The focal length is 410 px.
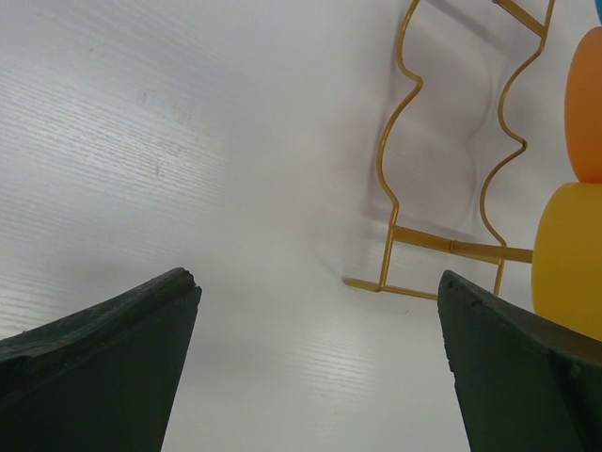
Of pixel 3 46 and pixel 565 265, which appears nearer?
pixel 565 265

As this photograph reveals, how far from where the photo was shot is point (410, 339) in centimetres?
40.0

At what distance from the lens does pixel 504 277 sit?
0.460 meters

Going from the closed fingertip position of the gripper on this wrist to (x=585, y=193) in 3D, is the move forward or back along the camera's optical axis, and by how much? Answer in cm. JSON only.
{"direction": "forward", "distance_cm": 3.2}

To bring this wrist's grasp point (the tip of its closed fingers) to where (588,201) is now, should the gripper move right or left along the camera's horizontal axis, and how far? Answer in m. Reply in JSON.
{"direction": "right", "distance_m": 0.125}

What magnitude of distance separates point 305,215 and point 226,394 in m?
0.153

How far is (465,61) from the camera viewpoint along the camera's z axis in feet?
1.342

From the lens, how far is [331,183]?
348mm

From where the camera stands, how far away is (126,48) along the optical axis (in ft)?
0.895

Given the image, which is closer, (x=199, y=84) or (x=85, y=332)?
(x=85, y=332)

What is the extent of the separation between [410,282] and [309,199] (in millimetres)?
138

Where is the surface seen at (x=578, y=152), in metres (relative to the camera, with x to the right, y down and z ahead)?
(0.133, -0.036, 0.187)

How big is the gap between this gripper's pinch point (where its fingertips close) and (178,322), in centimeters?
4.9

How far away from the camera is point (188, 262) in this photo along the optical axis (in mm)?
299

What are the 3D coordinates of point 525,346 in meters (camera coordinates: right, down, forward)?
(0.045, 0.024, 0.079)

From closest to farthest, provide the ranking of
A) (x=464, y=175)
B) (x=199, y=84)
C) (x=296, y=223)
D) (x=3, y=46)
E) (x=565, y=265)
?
(x=565, y=265) < (x=3, y=46) < (x=199, y=84) < (x=296, y=223) < (x=464, y=175)

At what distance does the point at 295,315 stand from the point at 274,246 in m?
0.062

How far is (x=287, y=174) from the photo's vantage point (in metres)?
0.329

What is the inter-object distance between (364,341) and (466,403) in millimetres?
266

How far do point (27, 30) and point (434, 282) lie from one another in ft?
1.242

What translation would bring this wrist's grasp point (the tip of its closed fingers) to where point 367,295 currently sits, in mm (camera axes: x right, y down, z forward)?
(56, 45, 223)

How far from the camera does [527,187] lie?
46.8cm

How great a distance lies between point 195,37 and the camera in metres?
0.291

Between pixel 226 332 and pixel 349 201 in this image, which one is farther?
pixel 349 201

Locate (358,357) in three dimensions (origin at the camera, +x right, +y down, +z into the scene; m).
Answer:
(0.054, 0.121, 0.373)

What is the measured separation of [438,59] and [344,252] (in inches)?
8.39

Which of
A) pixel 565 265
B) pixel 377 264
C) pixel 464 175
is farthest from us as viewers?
pixel 464 175
